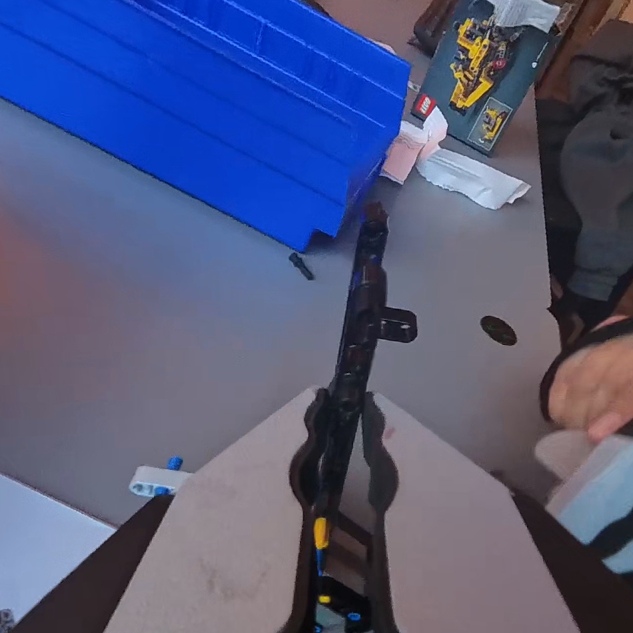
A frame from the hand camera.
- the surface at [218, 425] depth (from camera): 11.2 inches
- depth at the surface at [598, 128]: 40.2 inches
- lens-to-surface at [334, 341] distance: 14.7 inches
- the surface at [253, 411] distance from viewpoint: 11.8 inches
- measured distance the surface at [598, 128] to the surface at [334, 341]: 34.5 inches
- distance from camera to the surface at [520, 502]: 3.4 inches
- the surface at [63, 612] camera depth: 2.7 inches
